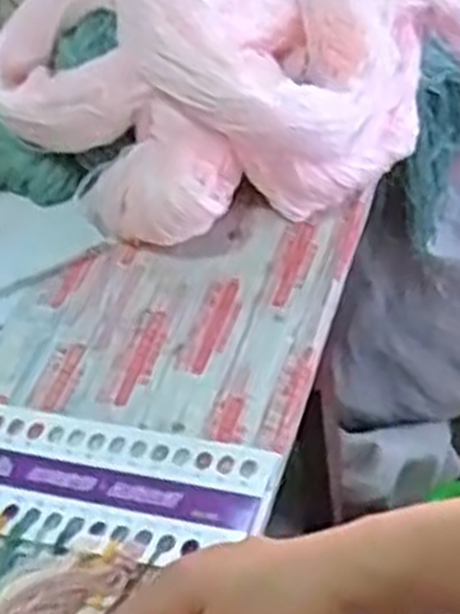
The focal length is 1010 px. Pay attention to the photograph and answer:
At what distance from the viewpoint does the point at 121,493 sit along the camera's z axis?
556 mm

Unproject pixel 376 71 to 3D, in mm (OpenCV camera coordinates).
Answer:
(99, -158, 675)

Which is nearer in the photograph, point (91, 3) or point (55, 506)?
point (55, 506)

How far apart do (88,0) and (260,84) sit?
0.203 metres

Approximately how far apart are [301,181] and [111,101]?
0.140 metres

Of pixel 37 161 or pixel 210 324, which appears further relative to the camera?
pixel 37 161

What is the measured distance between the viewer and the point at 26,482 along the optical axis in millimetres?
573

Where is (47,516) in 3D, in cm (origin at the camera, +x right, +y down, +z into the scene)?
(-9.9, 11.4, 55.0)

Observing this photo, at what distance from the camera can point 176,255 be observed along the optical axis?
0.696 meters

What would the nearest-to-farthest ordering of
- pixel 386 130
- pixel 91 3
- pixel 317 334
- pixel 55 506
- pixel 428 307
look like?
pixel 55 506 < pixel 317 334 < pixel 386 130 < pixel 91 3 < pixel 428 307

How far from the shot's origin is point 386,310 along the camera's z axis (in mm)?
1120

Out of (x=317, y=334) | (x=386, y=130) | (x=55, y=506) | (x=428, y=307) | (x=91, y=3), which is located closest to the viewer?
(x=55, y=506)

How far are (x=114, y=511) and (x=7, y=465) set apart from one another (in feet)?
0.260

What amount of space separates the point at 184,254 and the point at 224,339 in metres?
0.090

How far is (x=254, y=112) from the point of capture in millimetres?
642

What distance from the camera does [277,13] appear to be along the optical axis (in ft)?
2.371

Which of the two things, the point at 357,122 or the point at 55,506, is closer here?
the point at 55,506

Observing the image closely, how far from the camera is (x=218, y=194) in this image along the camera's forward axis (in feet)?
2.216

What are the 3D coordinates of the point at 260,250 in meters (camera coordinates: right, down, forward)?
(0.021, -0.039, 0.686)

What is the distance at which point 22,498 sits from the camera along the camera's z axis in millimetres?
564

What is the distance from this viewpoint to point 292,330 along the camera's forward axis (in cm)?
62.5

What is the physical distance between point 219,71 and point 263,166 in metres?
0.070

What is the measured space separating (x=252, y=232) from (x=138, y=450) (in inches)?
7.61
